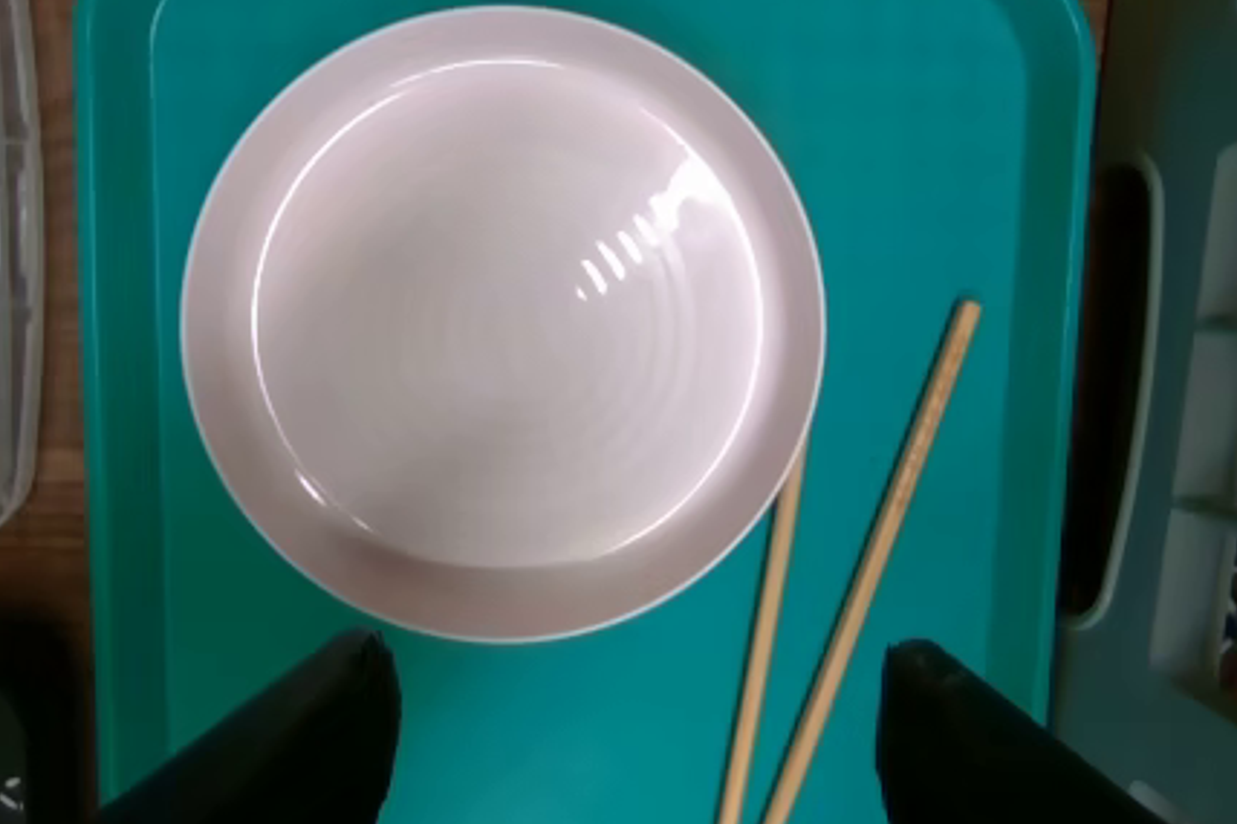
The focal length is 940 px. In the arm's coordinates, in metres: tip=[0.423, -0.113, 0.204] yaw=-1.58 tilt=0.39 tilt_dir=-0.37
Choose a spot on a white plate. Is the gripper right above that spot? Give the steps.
White plate: pixel (507, 296)
Where the gripper would land: (545, 392)
Error right in the picture ~ -0.011 m
Error up in the picture ~ 0.030 m
Picture right, in the arm's axes = (cos(yaw), sin(yaw)) = (cos(-1.58), sin(-1.58)) = (-0.009, -1.000)
Picture up, in the arm's axes = (-sin(yaw), cos(yaw)) = (1.000, -0.009)
Move = error right * picture right + error up * picture up = -0.011 * (-0.009, -1.000) + 0.030 * (1.000, -0.009) = (0.030, 0.011) m
New position = tip + move = (0.423, -0.113) + (0.030, 0.011) = (0.453, -0.102) m
Distance to move = sqrt(0.030**2 + 0.011**2) = 0.032 m
Lined up (within 0.02 m)? 0.032 >= 0.02, so no
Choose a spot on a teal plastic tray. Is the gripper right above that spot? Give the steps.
Teal plastic tray: pixel (885, 33)
Where the gripper would land: (545, 392)
Error right in the picture ~ 0.109 m
Error up in the picture ~ 0.114 m
Picture right, in the arm's axes = (cos(yaw), sin(yaw)) = (cos(-1.58), sin(-1.58)) = (-0.009, -1.000)
Picture up, in the arm's axes = (-sin(yaw), cos(yaw)) = (1.000, -0.009)
Move = error right * picture right + error up * picture up = 0.109 * (-0.009, -1.000) + 0.114 * (1.000, -0.009) = (0.113, -0.110) m
New position = tip + move = (0.423, -0.113) + (0.113, -0.110) = (0.536, -0.223) m
Distance to move = sqrt(0.113**2 + (-0.110)**2) = 0.158 m
Lined up (within 0.02 m)? 0.158 >= 0.02, so no
